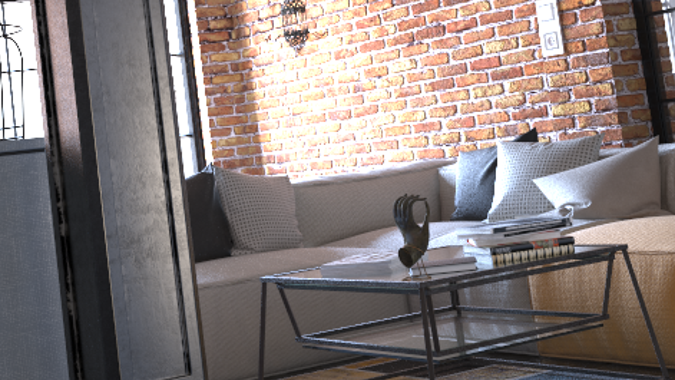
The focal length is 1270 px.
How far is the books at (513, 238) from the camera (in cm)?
366.6
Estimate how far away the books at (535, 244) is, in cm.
364.0
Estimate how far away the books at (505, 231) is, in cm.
364.8
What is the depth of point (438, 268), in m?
3.469
